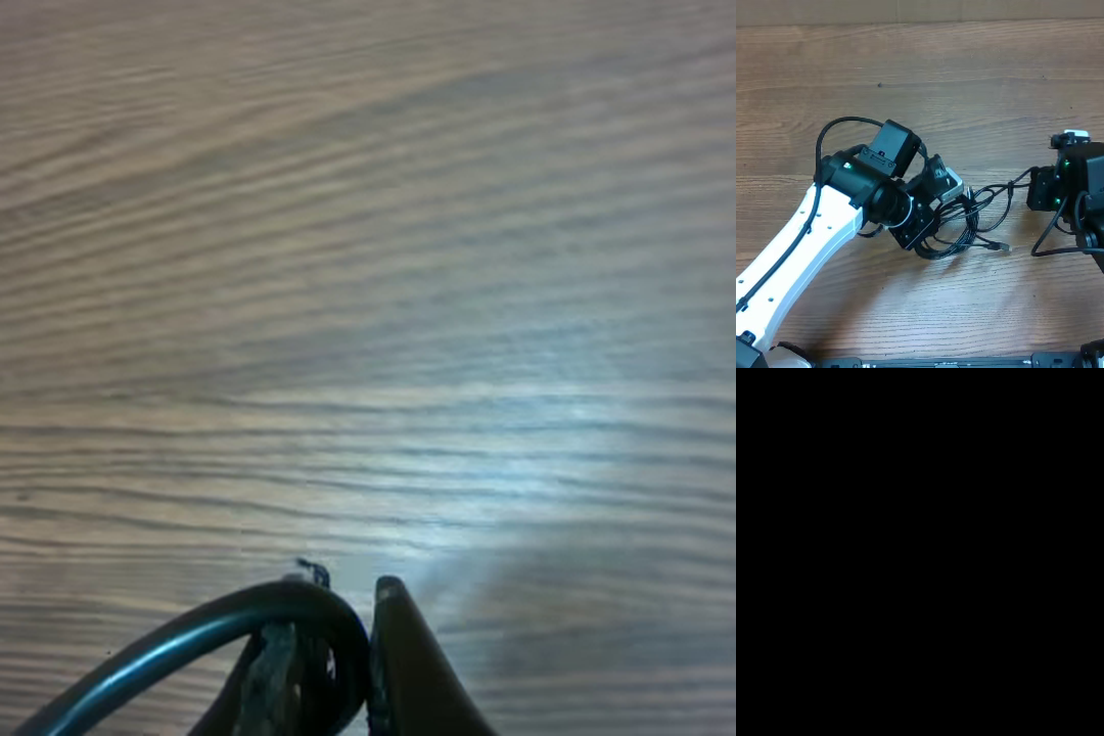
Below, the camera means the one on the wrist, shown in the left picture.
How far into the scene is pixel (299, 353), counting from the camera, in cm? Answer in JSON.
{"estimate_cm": 23.3}
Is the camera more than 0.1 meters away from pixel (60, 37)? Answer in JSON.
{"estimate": true}
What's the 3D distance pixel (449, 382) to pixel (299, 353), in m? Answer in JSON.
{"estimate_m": 0.054}
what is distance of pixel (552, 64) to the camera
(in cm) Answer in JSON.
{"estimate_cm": 23.7}
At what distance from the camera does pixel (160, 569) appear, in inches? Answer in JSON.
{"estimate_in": 8.9}
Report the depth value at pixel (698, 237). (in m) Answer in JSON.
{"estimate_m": 0.210}
